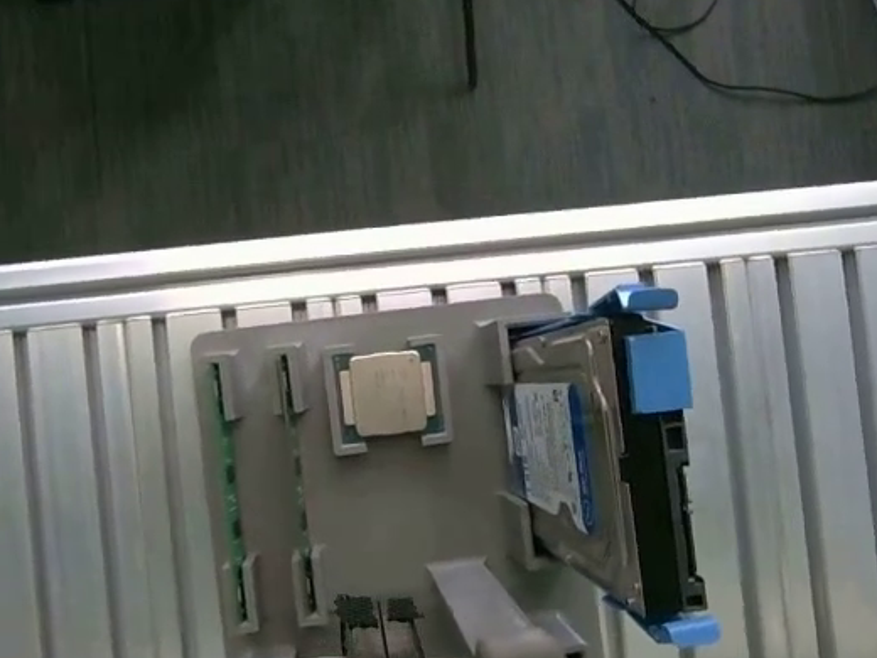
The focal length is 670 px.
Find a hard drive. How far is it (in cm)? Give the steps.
Position in the image: (594, 442)
Endpoints: (591, 320), (612, 598)
Apparent size = √((612 − 591)² + (598 − 320)²) = 279 px
Physical size ≈ 10.1 cm
Distance = focal length × physical size ÷ apparent size = 670 × 10.1 ÷ 279 = 24.3 cm
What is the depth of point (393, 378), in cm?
35.5
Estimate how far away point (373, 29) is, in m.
1.239
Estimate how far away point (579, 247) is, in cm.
38.5
